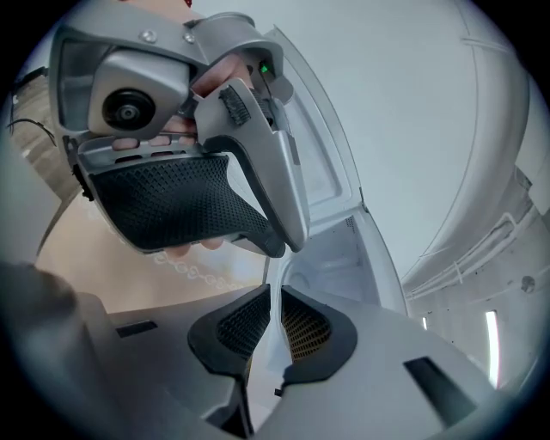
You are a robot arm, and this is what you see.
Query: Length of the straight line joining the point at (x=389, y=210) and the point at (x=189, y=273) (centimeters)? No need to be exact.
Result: 106 centimeters
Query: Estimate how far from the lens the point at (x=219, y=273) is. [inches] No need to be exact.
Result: 8 inches
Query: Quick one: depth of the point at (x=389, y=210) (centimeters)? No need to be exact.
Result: 71 centimeters
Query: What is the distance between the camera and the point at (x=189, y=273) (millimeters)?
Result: 154 millimeters
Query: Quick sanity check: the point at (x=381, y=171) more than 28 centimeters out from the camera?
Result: Yes
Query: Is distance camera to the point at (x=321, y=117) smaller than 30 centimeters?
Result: Yes
